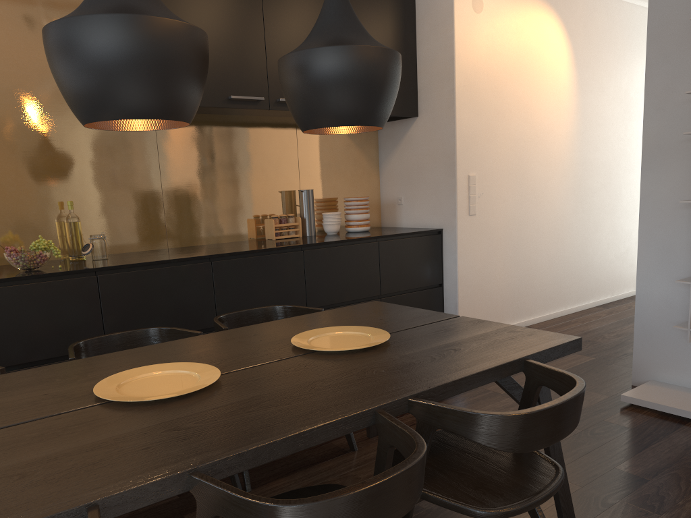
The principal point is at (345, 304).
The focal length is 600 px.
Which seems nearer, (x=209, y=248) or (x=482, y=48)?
(x=209, y=248)

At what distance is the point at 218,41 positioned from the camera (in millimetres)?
3502

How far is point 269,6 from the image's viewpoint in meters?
3.67

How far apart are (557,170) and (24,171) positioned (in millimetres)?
4014

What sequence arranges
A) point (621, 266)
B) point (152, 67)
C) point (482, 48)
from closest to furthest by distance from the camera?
point (152, 67)
point (482, 48)
point (621, 266)

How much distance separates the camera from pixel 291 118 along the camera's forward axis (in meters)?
4.40

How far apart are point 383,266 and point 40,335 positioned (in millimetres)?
2221

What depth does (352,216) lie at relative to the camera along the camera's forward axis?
179 inches

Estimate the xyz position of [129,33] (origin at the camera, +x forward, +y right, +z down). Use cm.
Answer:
(139, -50, -63)

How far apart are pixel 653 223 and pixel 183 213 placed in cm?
287

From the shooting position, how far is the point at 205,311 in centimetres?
341

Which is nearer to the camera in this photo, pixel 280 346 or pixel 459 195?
pixel 280 346

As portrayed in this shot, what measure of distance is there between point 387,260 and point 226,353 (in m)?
2.31

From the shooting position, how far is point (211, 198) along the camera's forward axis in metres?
4.10

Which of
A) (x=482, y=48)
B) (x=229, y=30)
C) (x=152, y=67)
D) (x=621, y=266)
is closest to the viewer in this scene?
(x=152, y=67)

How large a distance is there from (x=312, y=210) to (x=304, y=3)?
53.6 inches

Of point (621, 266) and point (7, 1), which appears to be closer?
point (7, 1)

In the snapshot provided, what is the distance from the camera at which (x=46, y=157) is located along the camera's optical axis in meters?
3.45

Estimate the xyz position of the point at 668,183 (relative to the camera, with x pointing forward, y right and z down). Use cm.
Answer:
(318, 172, -64)

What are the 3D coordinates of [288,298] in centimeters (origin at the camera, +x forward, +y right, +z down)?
(374, -36, -3)

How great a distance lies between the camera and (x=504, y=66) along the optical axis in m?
4.51

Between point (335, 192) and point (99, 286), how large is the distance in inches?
86.9

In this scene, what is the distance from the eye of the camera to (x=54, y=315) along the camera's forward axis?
292 centimetres
